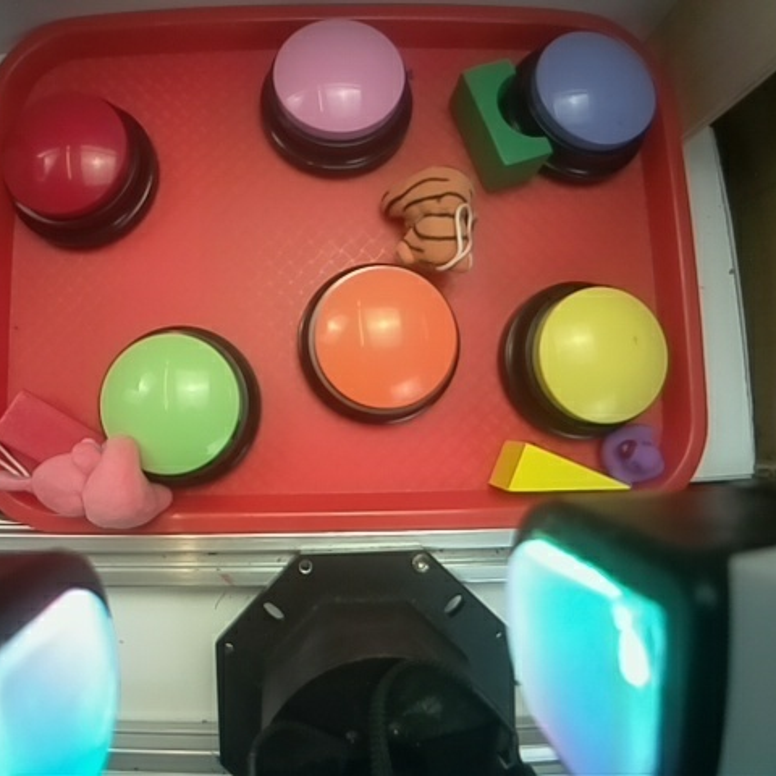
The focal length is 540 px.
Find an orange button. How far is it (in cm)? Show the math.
Position in the image: (382, 338)
Edge pixels: (325, 287), (436, 398)
Span in pixels = √((436 − 325)² + (398 − 287)²) = 157 px
Real span ≈ 7.9 cm
Depth = focal length × real span ÷ span in pixels = 540 × 7.9 ÷ 157 = 27.2 cm
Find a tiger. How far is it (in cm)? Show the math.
Position in the image: (429, 219)
Edge pixels: (428, 168), (428, 269)
Span in pixels = 269 − 168 = 101 px
Real span ≈ 5.2 cm
Depth = focal length × real span ÷ span in pixels = 540 × 5.2 ÷ 101 = 27.8 cm
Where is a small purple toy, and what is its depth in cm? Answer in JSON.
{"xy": [632, 451], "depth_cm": 28.7}
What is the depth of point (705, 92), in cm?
27.7
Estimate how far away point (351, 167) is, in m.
0.30
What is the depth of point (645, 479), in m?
0.29
